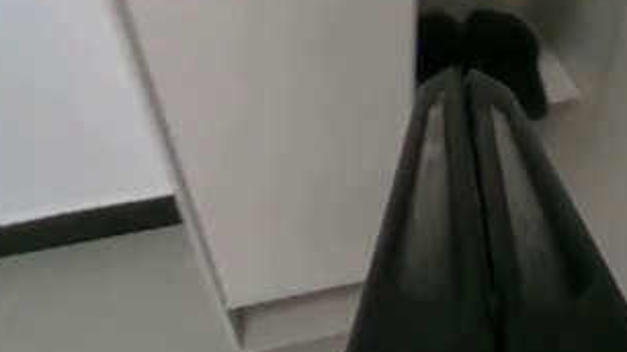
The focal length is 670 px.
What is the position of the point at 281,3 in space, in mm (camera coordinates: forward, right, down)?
(630, -29, -164)

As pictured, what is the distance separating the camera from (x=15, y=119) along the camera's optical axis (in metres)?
1.080

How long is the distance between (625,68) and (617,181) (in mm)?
169

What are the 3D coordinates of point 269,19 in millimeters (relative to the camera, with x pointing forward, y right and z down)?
(641, -41, -150)

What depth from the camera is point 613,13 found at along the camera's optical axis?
774 millimetres

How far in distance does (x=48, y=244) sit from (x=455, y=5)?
2.727ft

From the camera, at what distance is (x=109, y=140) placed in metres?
1.139

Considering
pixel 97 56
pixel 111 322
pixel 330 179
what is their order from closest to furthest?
pixel 330 179 < pixel 97 56 < pixel 111 322

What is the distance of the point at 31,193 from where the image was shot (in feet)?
3.938

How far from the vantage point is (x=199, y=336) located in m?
1.167

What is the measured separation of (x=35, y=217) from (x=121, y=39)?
721 mm

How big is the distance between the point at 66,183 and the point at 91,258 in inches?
6.17

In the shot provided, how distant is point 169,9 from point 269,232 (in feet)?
1.185

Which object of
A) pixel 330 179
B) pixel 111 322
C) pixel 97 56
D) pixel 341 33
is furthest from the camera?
pixel 111 322

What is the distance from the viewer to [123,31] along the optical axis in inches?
23.94

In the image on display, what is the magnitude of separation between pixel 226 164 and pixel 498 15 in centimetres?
50.0

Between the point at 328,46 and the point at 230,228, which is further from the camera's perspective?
the point at 230,228

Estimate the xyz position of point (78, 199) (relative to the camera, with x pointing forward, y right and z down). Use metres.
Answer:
(1.228, -0.397, 0.036)

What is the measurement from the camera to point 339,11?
2.130 feet

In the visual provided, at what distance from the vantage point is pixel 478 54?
0.920 metres

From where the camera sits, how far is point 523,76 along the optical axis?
90.8 cm

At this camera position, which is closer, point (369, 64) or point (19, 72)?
point (369, 64)

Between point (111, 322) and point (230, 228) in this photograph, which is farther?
point (111, 322)
